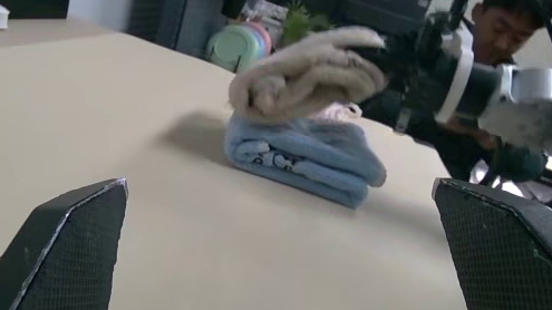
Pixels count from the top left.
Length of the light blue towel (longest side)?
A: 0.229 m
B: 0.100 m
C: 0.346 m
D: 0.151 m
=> D
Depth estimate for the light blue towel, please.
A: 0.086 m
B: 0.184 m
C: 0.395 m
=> C
